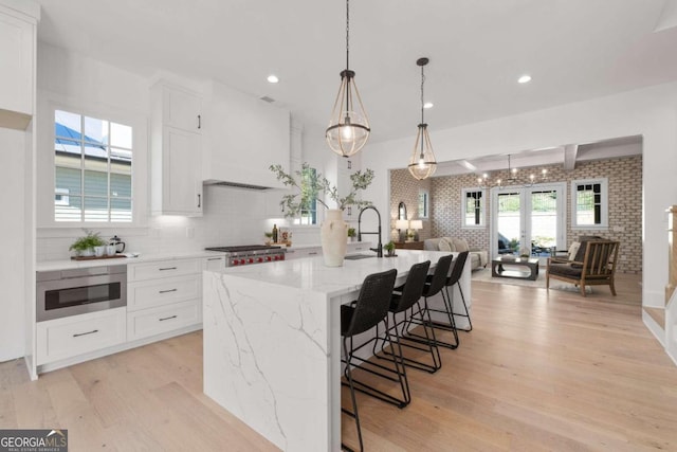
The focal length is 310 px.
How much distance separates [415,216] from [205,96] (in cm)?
700

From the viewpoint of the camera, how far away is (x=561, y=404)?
2.11 m

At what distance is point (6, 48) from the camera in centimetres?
235

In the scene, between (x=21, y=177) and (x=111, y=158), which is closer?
(x=21, y=177)

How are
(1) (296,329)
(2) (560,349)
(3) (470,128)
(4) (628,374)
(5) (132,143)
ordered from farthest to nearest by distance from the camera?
1. (3) (470,128)
2. (5) (132,143)
3. (2) (560,349)
4. (4) (628,374)
5. (1) (296,329)

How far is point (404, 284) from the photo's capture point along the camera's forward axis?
7.91 ft

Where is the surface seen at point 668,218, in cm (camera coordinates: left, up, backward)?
(-400, 9, -381)

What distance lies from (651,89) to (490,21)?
3062 mm

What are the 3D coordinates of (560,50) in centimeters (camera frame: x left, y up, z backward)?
(-230, 182, -326)

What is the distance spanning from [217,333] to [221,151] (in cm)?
255

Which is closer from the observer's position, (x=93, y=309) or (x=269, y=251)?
(x=93, y=309)

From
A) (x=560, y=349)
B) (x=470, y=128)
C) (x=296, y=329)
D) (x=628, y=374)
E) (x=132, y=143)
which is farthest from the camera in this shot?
(x=470, y=128)

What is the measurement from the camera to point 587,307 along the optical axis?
450cm

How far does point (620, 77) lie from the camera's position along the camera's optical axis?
12.7 ft

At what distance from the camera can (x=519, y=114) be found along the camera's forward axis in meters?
5.06

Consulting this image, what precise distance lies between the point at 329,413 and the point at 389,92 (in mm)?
3956

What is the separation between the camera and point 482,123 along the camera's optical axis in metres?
5.41

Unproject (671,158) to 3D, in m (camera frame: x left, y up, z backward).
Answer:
(-4.25, 0.86, -4.01)

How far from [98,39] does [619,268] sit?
10.7m

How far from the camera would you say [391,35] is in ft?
9.80

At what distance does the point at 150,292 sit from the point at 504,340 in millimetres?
3684

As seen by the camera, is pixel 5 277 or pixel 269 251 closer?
pixel 5 277

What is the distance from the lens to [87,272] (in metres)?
2.80
